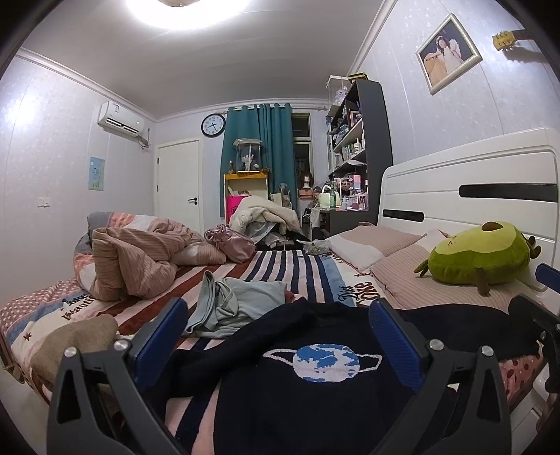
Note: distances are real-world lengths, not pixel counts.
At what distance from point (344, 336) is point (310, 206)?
2.692 meters

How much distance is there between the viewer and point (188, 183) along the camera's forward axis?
3.195 metres

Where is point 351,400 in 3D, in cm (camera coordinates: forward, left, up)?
(26.8, -12.3, -27.5)

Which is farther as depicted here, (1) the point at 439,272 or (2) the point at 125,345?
(1) the point at 439,272

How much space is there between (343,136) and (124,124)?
9.519 ft

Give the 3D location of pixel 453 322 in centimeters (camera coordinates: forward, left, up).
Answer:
(32.6, -38.4, -18.9)

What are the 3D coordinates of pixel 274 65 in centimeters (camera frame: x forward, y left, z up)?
(206.1, 5.9, 214.6)

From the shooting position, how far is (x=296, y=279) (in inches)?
37.79

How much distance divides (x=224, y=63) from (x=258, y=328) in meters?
2.811

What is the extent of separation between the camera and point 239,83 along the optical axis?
7.961ft

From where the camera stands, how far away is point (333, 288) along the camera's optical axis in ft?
2.705

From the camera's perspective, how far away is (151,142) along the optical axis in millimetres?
3017

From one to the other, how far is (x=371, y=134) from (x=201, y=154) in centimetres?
261.5

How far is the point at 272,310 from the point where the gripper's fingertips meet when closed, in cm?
41.7

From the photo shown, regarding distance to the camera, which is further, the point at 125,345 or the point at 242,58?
the point at 242,58

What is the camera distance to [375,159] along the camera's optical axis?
1572 millimetres

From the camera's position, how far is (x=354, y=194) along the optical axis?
2.183 m

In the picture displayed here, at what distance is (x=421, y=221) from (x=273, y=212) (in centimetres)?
135.9

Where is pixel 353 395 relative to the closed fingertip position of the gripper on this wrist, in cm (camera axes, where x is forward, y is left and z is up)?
(14.8, -12.8, -23.9)

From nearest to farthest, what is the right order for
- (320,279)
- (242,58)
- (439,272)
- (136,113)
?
1. (439,272)
2. (320,279)
3. (242,58)
4. (136,113)

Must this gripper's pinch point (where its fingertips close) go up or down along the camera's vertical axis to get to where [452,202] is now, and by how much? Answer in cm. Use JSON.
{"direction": "up", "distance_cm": 19.7}

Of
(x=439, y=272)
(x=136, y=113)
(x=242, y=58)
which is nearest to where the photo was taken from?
(x=439, y=272)

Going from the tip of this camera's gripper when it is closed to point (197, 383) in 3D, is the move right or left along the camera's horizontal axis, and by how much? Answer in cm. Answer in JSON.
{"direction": "left", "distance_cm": 14.6}

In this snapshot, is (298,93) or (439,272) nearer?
(439,272)

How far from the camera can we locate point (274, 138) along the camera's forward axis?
298.5cm

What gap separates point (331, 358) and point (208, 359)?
252 millimetres

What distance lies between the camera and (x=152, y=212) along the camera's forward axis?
10.570 ft
